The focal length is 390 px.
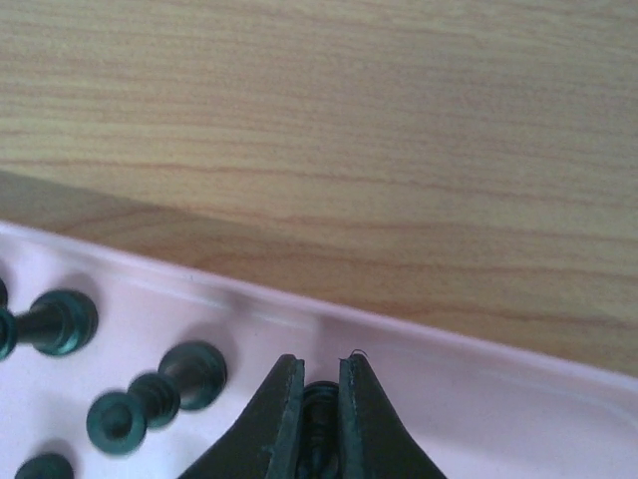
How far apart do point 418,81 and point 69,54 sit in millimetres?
114

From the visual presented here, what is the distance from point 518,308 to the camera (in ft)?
0.34

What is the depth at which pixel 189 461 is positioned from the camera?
0.11m

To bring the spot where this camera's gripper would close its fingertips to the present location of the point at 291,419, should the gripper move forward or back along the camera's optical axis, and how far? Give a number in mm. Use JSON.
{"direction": "back", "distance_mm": 32}

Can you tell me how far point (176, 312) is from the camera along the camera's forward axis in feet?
0.37

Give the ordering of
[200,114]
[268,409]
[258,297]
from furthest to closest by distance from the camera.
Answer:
1. [200,114]
2. [258,297]
3. [268,409]

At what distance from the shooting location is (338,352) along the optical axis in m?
0.11

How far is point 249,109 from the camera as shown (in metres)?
0.12

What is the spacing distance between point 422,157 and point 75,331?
110mm

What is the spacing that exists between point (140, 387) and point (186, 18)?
111 mm

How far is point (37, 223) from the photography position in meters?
0.12

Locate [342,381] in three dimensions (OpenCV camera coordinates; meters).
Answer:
(0.004, 0.028, 0.075)

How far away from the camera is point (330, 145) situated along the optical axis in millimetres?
115

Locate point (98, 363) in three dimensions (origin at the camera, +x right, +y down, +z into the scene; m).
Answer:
(-0.065, 0.037, 0.114)

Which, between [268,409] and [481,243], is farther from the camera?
[481,243]

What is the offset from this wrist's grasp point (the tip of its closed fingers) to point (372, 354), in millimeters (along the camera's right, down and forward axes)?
(13, -3, 9)

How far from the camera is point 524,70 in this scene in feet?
0.36

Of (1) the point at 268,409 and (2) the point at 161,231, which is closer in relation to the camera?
(1) the point at 268,409

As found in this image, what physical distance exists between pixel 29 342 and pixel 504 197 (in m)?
0.13

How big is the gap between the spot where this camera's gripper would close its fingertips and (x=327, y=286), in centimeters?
2.6

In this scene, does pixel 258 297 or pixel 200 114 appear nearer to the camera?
pixel 258 297

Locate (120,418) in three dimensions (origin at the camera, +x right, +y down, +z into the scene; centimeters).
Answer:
(-3.8, 3.4, 7.3)

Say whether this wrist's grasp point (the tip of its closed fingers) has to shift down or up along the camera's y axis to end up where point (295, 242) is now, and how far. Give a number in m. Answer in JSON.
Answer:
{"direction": "up", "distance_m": 0.033}

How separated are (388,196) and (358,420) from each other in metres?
0.07

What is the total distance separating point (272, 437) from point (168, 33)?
0.12m

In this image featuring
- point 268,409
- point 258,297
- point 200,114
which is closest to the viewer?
point 268,409

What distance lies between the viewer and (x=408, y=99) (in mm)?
113
